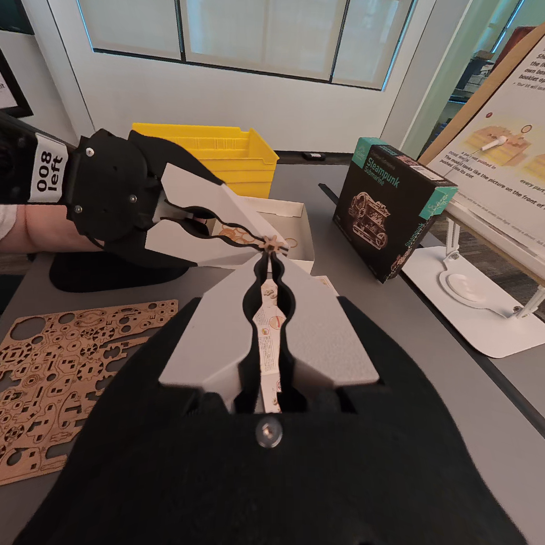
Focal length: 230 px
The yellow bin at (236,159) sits 17.4 in from the camera.
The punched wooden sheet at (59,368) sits 9.5 in from the camera.
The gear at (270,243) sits 6.1 in from the camera.
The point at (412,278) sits 16.2 in from the camera.
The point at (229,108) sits 94.3 in from the camera.
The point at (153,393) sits 2.4 in from the camera.
